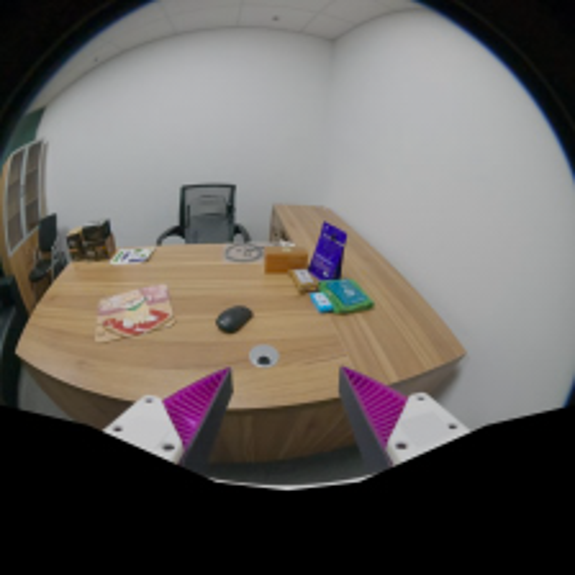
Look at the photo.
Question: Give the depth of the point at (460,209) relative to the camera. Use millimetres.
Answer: 611

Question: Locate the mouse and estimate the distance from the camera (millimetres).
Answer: (234,319), 553 mm

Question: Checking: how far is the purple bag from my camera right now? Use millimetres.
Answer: 767

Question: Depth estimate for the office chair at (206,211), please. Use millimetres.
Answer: 1416

